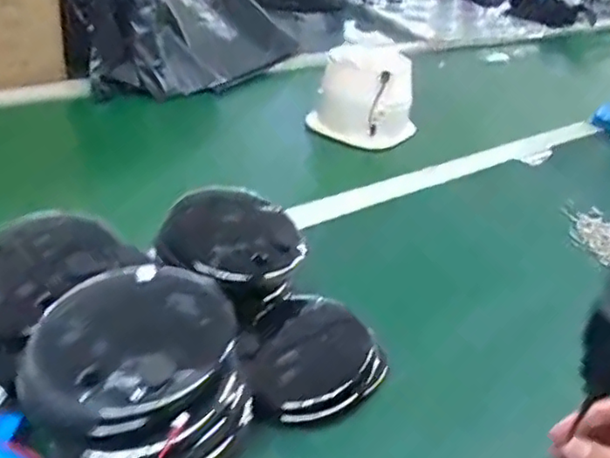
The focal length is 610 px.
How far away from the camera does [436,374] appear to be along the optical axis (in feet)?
2.390

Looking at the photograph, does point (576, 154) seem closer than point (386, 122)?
No

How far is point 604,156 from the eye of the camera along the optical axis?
866 mm

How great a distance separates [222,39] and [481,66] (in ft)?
2.428

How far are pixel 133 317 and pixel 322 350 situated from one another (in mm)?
140

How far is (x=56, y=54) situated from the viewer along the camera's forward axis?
84.2 centimetres

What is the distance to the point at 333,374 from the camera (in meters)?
0.423

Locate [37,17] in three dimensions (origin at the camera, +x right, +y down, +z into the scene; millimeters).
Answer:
(-348, -275, 811)

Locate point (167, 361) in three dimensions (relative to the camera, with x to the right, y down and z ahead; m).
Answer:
(-0.073, 0.071, 0.328)

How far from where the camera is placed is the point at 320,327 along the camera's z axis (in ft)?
1.413

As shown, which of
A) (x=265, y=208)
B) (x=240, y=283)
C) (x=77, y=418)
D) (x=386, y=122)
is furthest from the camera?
(x=386, y=122)

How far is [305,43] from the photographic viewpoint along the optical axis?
1.357 metres

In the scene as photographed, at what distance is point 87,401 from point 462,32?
1.250 m

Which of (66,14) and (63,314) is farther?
(66,14)

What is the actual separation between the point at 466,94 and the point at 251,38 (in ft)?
2.189

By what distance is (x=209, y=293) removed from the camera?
0.369 meters

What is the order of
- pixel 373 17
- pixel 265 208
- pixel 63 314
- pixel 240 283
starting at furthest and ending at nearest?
pixel 373 17, pixel 265 208, pixel 240 283, pixel 63 314

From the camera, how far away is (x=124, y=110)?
2.898ft

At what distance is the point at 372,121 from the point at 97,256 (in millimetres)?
469

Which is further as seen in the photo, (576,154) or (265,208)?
(576,154)

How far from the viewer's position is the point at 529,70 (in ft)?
4.672

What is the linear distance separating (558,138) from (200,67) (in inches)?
22.06

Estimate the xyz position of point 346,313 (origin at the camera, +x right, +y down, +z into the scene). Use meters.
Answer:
(0.031, 0.062, 0.444)
